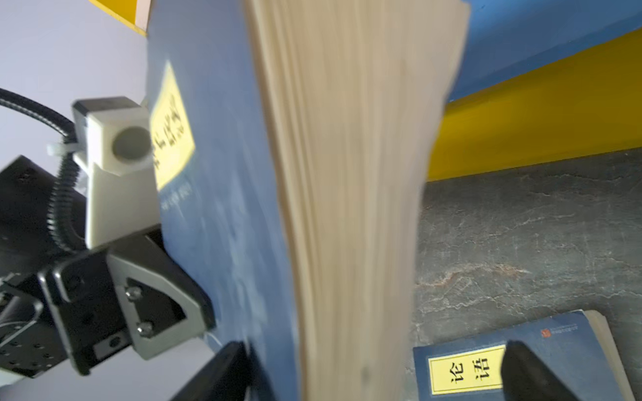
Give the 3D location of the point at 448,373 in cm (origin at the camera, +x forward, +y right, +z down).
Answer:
(33.2, 13.1, 16.3)

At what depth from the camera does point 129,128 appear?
0.207 metres

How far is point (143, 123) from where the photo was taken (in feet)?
0.691

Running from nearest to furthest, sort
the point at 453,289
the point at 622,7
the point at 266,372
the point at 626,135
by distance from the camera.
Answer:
the point at 266,372 < the point at 622,7 < the point at 626,135 < the point at 453,289

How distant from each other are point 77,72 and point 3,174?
54.7cm

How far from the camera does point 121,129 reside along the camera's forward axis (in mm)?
204

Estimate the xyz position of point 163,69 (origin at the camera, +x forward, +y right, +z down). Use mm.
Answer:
(120, -52, -42)

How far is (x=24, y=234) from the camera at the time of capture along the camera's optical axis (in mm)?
259

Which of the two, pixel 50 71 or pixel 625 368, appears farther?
pixel 50 71

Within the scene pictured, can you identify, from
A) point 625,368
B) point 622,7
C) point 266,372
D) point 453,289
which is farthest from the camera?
point 453,289

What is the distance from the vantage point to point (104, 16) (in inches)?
27.49

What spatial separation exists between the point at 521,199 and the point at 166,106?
0.353m

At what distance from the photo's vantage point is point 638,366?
21.6cm

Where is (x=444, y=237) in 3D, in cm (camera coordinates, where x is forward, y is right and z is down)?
(41.7, 16.4, 4.5)

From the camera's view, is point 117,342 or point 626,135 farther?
point 626,135

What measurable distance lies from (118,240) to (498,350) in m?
0.309

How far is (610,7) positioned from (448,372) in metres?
0.325

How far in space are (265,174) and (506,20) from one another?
0.302m

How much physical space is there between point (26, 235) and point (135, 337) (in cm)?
10.9

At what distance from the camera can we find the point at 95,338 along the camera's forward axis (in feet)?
0.741

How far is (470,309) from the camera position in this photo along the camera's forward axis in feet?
1.148

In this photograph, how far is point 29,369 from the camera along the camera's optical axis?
31.3 cm

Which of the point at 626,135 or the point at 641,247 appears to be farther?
the point at 626,135
